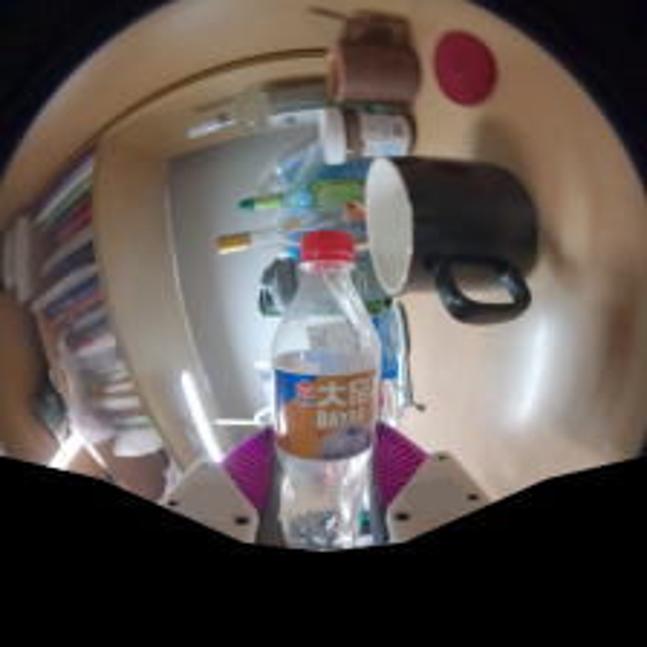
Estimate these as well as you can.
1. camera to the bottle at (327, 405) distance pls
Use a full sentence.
Along the camera's viewing axis, the bottle at (327, 405) is 9.7 cm out.
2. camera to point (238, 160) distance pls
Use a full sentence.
Along the camera's viewing axis, point (238, 160) is 57.3 cm out.
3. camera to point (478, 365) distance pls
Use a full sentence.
Along the camera's viewing axis, point (478, 365) is 20.7 cm out.
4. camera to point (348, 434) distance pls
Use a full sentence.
Along the camera's viewing axis, point (348, 434) is 10.0 cm out.
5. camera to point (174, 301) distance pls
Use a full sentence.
Along the camera's viewing axis, point (174, 301) is 50.5 cm out.
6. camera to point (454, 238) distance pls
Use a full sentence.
Along the camera's viewing axis, point (454, 238) is 11.5 cm out.
